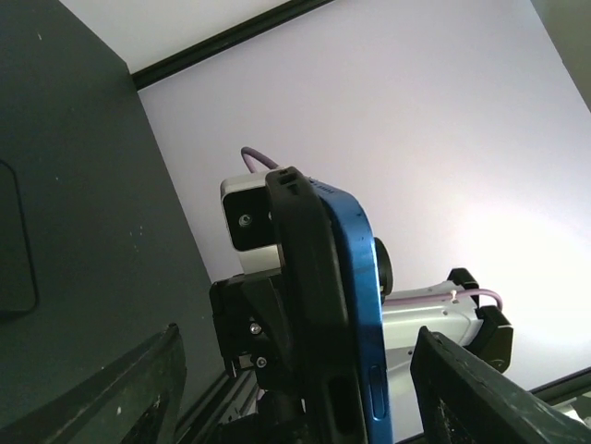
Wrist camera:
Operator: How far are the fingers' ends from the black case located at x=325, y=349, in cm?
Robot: 0.7
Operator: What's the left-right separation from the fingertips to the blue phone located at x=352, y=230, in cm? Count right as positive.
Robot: 1.3
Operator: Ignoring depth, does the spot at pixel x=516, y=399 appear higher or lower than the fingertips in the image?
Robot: lower
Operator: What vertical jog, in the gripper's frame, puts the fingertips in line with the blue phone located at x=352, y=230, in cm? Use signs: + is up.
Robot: 3.2
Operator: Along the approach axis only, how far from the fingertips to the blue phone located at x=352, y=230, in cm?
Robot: 0.6
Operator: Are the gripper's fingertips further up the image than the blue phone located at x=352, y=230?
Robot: no
